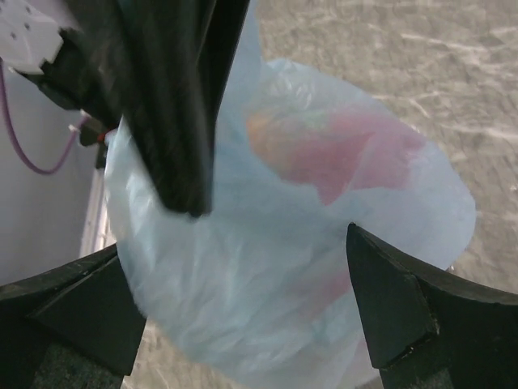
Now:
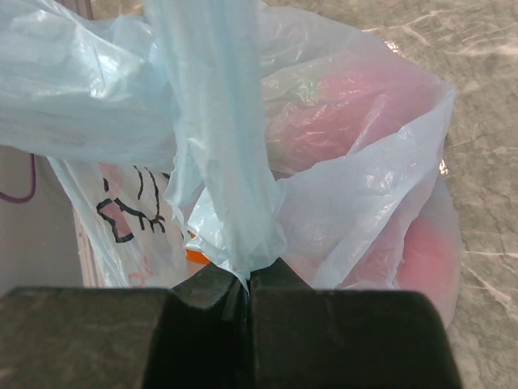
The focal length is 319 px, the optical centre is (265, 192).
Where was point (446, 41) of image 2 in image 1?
[443, 117]
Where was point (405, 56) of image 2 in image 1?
[407, 122]
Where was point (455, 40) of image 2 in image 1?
[450, 117]
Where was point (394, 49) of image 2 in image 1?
[398, 115]
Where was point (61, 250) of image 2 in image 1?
[66, 234]
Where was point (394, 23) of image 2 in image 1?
[402, 95]
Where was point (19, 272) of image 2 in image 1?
[22, 248]
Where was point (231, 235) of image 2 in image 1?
moved
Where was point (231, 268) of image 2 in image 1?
moved
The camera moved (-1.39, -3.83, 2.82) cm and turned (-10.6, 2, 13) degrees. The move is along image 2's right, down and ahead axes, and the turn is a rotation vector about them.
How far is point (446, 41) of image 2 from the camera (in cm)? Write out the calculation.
Match in image 1: (443, 117)
Lens distortion: small
Corrected for the turn = (443, 117) rotated by (10.6, -2, -13) degrees = (412, 13)
Shift in x = 412 − 446 = -34 px
Pixels from centre = 412 − 265 = 147 px
Depth = (focal length × move right − pixels from centre × move ahead) ÷ shift = (319 × (-1.39) − 147 × 2.82) ÷ (-34) = (-443.41 − 414.54) ÷ (-34) = -857.95 ÷ (-34) = 25.2 cm
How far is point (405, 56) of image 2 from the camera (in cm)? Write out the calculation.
Match in image 1: (407, 122)
Lens distortion: small
Corrected for the turn = (407, 122) rotated by (10.6, -2, -13) degrees = (376, 27)
Shift in x = 376 − 405 = -29 px
Pixels from centre = 376 − 265 = 111 px
Depth = (focal length × move right − pixels from centre × move ahead) ÷ shift = (319 × (-1.39) − 111 × 2.82) ÷ (-29) = (-443.41 − 313.02) ÷ (-29) = -756.43 ÷ (-29) = 26.1 cm
